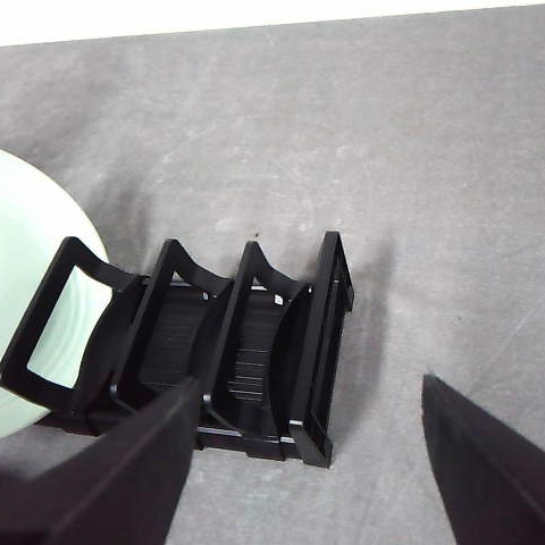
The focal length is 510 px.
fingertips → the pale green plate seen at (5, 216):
34.0 cm
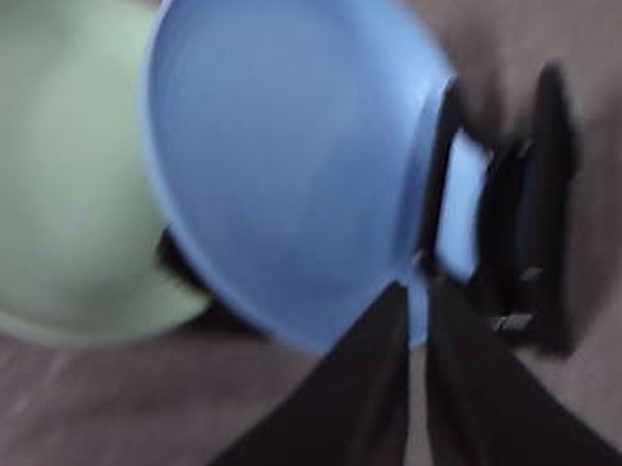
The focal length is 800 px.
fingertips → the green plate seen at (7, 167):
35.7 cm
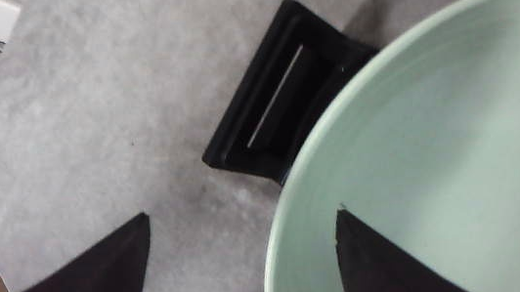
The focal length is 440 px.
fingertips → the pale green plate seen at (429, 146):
10.1 cm
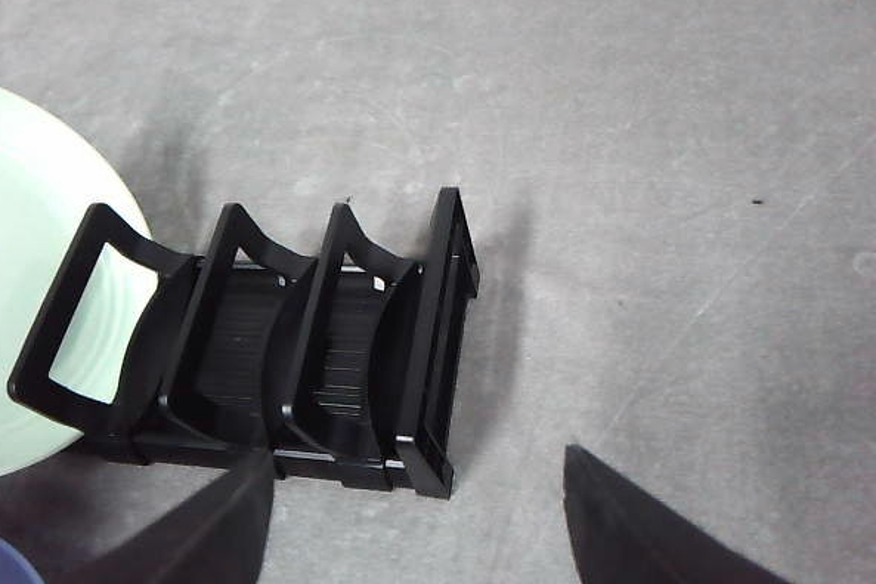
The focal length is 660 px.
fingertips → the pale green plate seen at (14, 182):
33.9 cm
